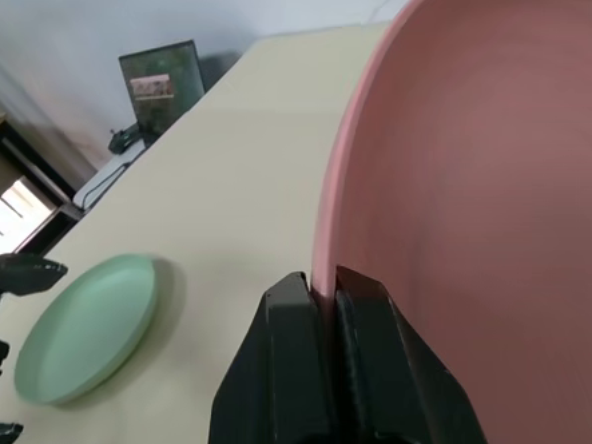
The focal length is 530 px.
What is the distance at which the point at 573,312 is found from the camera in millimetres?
143

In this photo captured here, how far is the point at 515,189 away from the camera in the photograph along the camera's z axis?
147 millimetres

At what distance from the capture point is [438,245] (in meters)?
0.130

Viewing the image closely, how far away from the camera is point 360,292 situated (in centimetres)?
8.1

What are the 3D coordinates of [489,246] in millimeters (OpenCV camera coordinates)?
(50, 7, 138)

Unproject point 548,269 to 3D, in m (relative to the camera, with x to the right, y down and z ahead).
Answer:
(0.068, 0.013, 0.144)

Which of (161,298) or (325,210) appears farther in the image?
(161,298)

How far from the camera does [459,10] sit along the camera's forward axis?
0.129 meters

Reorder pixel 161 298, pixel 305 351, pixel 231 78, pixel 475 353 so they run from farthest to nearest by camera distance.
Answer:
pixel 231 78
pixel 161 298
pixel 475 353
pixel 305 351

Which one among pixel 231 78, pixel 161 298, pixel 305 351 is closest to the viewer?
pixel 305 351

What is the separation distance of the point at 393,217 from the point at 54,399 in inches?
18.13

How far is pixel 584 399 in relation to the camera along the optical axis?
0.132 m

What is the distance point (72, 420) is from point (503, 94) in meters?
0.454

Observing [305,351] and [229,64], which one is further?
[229,64]

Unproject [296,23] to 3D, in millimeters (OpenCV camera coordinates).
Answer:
(0, -299, 809)

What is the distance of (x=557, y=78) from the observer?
0.154 metres

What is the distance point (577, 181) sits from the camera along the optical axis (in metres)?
0.157

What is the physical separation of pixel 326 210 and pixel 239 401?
0.119 feet

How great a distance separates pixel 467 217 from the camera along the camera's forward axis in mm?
137

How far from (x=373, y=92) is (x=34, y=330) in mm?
563

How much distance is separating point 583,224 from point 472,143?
0.043m

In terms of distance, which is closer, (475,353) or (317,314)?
(317,314)

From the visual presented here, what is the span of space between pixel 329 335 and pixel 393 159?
0.184 ft
